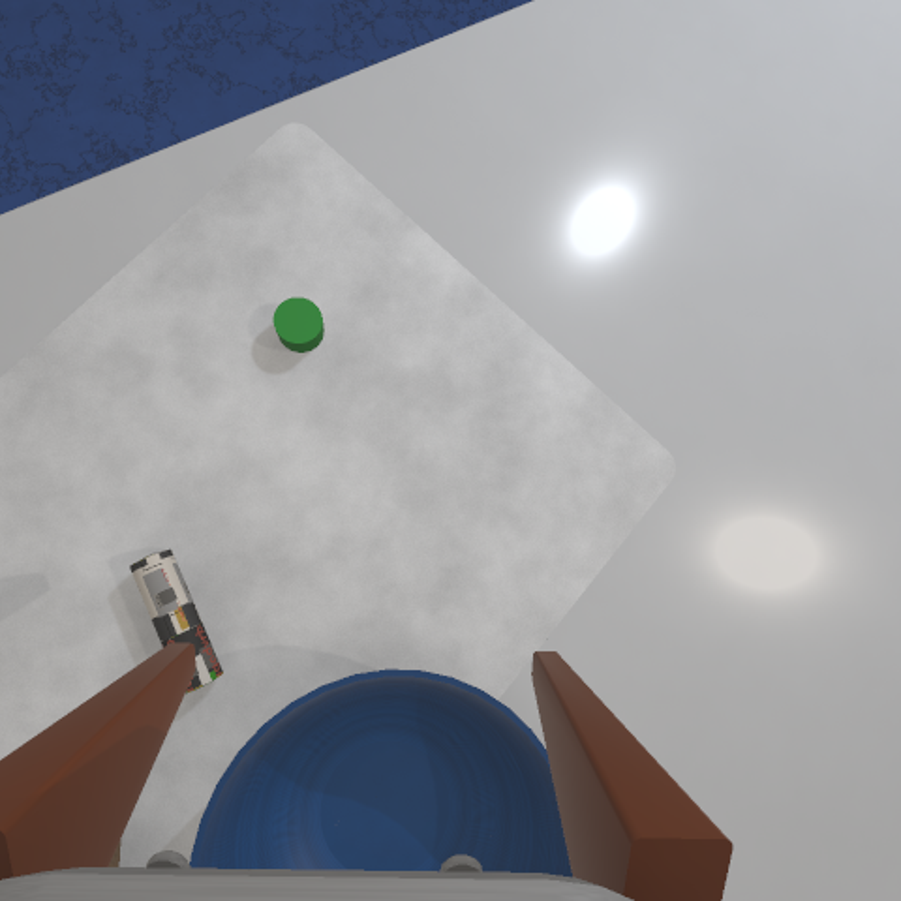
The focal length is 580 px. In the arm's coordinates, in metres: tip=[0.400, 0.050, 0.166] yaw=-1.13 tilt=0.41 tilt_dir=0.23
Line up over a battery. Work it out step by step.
Battery: at (175, 612)
Going straight down, the gripper lands at: (360, 585)
Gap right in the image: about -0.091 m
Gap up in the image: about -0.012 m
Image right, in the arm's axes = (cos(yaw), sin(yaw)) = (cos(-1.13), sin(-1.13)) = (0.427, -0.904)
Image up, in the arm's axes = (-sin(yaw), cos(yaw)) = (0.904, 0.427)
Move = gap right * image right + gap up * image up = -0.091 * (0.427, -0.904) + (-0.012) * (0.904, 0.427) = (-0.050, 0.077) m
New position = tip + move = (0.400, 0.050) + (-0.050, 0.077) = (0.350, 0.127) m
Length of the move = sqrt((-0.050)^2 + 0.077^2) = 0.092 m
Lined up before moving (within 0.02 m)? 0.092 >= 0.02, so no
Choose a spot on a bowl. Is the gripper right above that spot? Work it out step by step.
Bowl: at (387, 783)
Going straight down, the gripper lands at: (360, 585)
Gap right in the image: about 0.018 m
Gap up in the image: about -0.102 m
Image right, in the arm's axes = (cos(yaw), sin(yaw)) = (cos(-1.13), sin(-1.13)) = (0.427, -0.904)
Image up, in the arm's axes = (-sin(yaw), cos(yaw)) = (0.904, 0.427)
Move = gap right * image right + gap up * image up = 0.018 * (0.427, -0.904) + (-0.102) * (0.904, 0.427) = (-0.085, -0.060) m
New position = tip + move = (0.400, 0.050) + (-0.085, -0.060) = (0.315, -0.010) m
Length of the move = sqrt((-0.085)^2 + (-0.060)^2) = 0.104 m
Lined up (within 0.02 m)? 0.104 >= 0.02, so no
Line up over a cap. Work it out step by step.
Cap: at (299, 323)
Going straight down, the gripper lands at: (360, 585)
Gap right in the image: about -0.039 m
Gap up in the image: about 0.142 m
Image right, in the arm's axes = (cos(yaw), sin(yaw)) = (cos(-1.13), sin(-1.13)) = (0.427, -0.904)
Image up, in the arm's axes = (-sin(yaw), cos(yaw)) = (0.904, 0.427)
Move = gap right * image right + gap up * image up = -0.039 * (0.427, -0.904) + 0.142 * (0.904, 0.427) = (0.112, 0.096) m
New position = tip + move = (0.400, 0.050) + (0.112, 0.096) = (0.512, 0.146) m
Length of the move = sqrt(0.112^2 + 0.096^2) = 0.148 m
Lined up before moving (within 0.02 m)? 0.148 >= 0.02, so no
